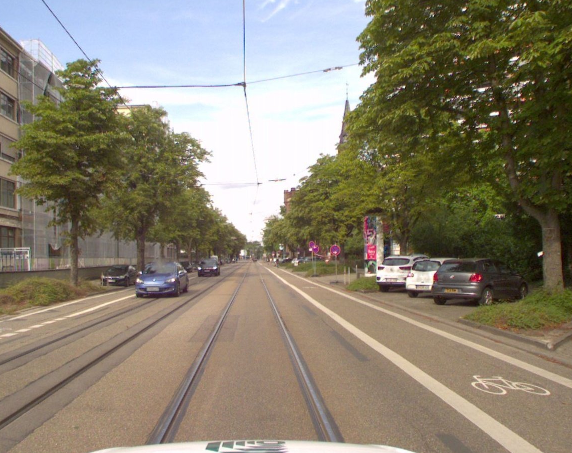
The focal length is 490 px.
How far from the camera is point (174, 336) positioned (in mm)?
9452

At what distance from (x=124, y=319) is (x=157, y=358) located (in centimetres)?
557

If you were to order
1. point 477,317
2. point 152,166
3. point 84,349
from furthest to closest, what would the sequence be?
point 152,166 > point 477,317 > point 84,349

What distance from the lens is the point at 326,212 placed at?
41.1 metres

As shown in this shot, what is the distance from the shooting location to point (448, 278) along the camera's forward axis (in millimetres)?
15372

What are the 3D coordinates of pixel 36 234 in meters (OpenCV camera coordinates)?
(-23.40, 0.76, 43.28)

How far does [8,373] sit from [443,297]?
1314cm

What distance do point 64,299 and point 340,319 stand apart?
41.1 feet

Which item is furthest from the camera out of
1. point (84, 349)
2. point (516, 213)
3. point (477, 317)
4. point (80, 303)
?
point (516, 213)

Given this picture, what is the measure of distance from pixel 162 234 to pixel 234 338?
38994 mm

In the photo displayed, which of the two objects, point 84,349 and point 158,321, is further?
point 158,321

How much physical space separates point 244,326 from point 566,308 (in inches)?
321

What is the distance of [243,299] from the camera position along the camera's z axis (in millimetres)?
18288

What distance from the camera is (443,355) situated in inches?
307

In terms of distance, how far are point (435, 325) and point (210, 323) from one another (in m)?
5.23

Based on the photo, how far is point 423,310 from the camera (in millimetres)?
14391

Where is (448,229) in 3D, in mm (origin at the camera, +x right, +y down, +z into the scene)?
(10020, 260, 31803)

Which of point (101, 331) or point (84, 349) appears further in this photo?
point (101, 331)

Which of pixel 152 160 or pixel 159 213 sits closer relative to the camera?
pixel 152 160

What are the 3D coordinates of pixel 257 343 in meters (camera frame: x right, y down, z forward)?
(-0.53, 2.07, 8.56)

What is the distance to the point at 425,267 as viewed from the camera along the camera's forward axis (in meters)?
19.2

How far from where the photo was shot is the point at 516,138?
16.4 meters

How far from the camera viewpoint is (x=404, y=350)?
8153 millimetres
